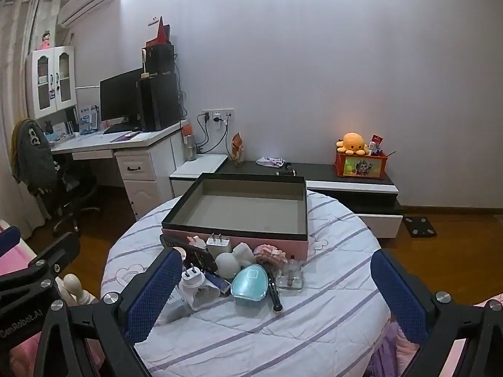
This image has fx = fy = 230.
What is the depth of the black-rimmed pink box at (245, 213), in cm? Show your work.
Real size ≈ 30.3 cm
Edge pixels: (172, 208), (307, 219)
Size in pixels = √((307 - 172)² + (219 - 208)²) = 135 px
Distance = focal length × real size / size in pixels = 230 × 30.3 / 135 = 51.6 cm
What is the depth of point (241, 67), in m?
1.381
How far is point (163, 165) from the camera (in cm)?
130.2
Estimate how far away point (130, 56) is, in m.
1.359
